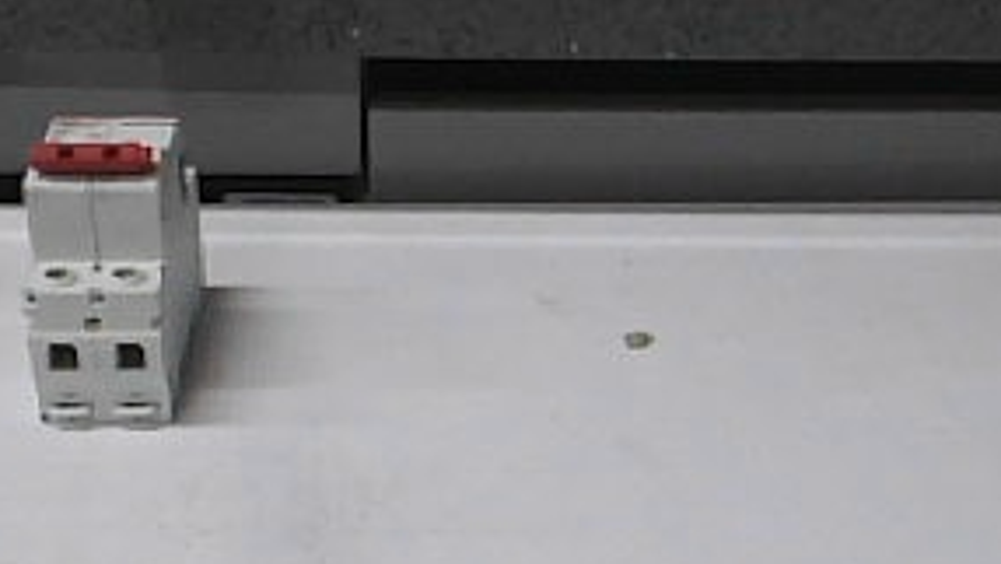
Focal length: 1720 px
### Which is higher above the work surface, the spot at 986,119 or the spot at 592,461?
the spot at 986,119

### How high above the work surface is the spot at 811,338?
0 millimeters

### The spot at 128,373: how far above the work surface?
18 millimeters

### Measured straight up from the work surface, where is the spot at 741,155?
16 millimeters

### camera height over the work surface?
256 millimeters

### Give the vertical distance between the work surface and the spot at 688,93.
31 millimeters

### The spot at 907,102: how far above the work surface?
29 millimeters

